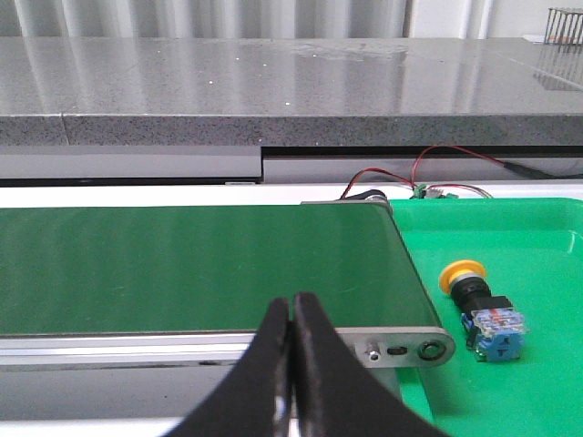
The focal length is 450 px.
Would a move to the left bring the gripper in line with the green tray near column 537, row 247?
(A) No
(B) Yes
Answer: (A) No
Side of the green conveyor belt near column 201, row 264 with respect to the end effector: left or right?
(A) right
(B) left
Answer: (B) left
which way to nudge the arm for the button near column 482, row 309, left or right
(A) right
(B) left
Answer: (A) right
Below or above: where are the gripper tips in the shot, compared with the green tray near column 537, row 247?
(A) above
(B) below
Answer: (B) below
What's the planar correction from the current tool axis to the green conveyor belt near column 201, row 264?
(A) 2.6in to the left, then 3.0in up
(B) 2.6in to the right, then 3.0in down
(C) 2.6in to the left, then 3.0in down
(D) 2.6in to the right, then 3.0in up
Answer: (C) 2.6in to the left, then 3.0in down
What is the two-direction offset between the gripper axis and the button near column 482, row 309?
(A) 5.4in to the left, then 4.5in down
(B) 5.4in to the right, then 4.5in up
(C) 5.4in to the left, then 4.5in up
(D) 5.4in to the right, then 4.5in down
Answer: (D) 5.4in to the right, then 4.5in down
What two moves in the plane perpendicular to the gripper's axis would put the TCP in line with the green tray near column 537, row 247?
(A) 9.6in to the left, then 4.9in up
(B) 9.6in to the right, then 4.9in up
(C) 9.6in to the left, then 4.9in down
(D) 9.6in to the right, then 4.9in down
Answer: (D) 9.6in to the right, then 4.9in down
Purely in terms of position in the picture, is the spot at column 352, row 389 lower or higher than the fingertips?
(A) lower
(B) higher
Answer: (A) lower
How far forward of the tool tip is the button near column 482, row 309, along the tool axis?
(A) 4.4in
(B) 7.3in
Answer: (B) 7.3in
